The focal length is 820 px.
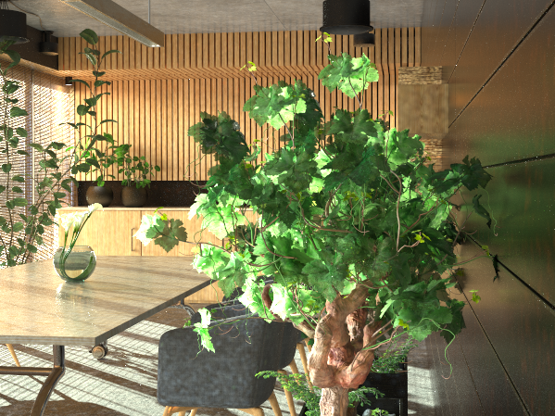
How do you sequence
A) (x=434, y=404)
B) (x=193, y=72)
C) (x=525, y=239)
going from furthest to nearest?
(x=193, y=72), (x=434, y=404), (x=525, y=239)

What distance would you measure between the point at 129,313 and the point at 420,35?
666 centimetres

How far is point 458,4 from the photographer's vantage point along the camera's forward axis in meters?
3.22

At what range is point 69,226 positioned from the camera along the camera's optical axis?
5687mm

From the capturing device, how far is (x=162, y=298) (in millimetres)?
4885

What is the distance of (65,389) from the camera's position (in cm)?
647

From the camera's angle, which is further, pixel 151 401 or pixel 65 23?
pixel 65 23

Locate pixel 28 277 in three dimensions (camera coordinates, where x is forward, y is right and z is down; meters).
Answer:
(6.00, -1.81, 0.50)

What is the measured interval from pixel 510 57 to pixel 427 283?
1.64 feet

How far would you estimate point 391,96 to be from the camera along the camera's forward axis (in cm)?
1111

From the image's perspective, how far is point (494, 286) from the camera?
1957 mm

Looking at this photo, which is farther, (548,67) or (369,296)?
(369,296)

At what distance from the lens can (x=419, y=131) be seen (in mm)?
3978

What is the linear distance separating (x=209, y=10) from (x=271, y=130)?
107 inches

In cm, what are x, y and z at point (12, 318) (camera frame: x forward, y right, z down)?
(421, -135, 56)

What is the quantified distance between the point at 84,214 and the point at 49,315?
4.86ft

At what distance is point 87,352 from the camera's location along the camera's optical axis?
7.87 meters

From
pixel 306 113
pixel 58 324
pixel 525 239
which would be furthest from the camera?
pixel 58 324

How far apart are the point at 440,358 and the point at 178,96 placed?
7.75m

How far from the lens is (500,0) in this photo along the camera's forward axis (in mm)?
1808

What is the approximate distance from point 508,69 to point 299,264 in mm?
641

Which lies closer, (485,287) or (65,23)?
(485,287)

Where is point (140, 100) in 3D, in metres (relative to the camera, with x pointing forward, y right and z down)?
(11.65, -1.94, -1.53)
